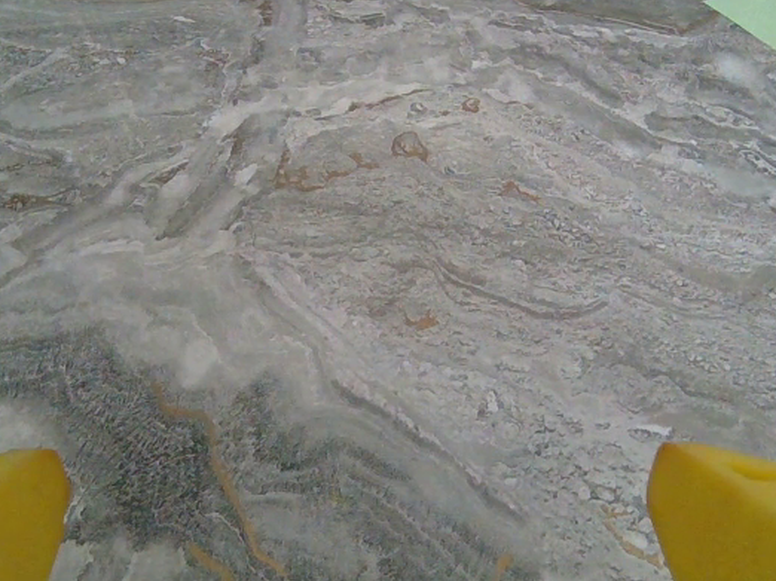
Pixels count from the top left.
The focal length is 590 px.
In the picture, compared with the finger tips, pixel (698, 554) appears lower.
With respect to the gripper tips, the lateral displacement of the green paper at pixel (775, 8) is 0.190 m right.
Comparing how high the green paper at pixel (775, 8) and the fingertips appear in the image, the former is higher.
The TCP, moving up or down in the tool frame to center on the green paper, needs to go 0.062 m up.
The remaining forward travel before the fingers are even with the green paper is 0.216 m.
